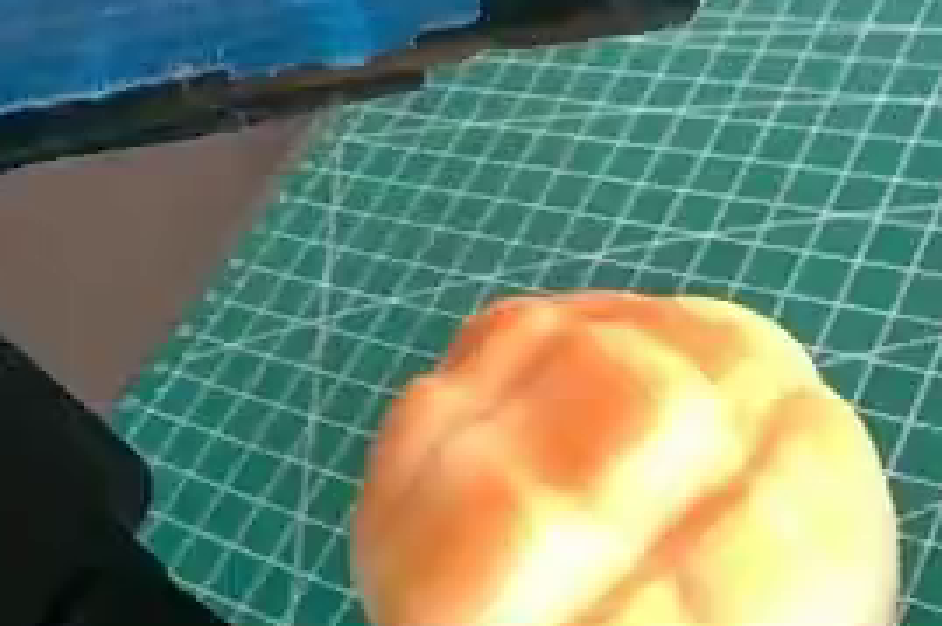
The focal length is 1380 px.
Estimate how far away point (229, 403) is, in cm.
27.8
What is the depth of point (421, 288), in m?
0.279
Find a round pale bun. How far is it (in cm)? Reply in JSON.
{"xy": [625, 543], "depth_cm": 17.4}
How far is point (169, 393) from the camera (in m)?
0.286
